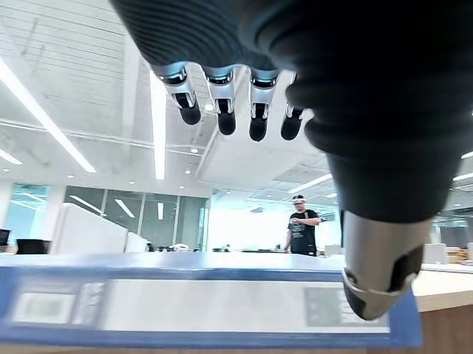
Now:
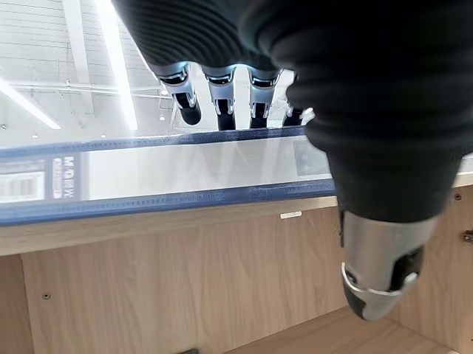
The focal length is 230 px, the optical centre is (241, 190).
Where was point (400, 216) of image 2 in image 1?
on the gripper
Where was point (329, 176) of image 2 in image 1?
[343, 326]
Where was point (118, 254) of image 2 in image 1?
hidden
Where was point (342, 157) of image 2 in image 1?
on the gripper
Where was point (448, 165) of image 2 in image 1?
on the gripper
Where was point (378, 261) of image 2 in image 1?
on the gripper
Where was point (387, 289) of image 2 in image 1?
on the gripper
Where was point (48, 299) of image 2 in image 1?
out of view
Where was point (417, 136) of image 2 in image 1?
on the gripper
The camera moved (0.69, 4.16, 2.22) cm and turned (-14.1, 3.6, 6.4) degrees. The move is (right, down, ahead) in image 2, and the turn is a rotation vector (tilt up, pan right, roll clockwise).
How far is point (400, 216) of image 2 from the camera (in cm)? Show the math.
In image 1: it moves with the camera, so can't triangulate
Estimated depth ≈ 6.2 cm
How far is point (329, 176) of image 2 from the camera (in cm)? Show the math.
In image 1: (343, 326)
Lens distortion: small
Without the rotation = (343, 326) rotated by (14.1, -3.6, -6.4) degrees = (327, 246)
Disparity in y = 246 - 176 = 70 px
Pixels from centre = 246 - 190 = 56 px
Depth = (focal length · move down - pixels from centre · move ahead) / disparity = (230 · 4.16 - 56 · 2.22) / 70 = (956.8 - 124.32) / 70 = 832.48 / 70 = 11.9 cm
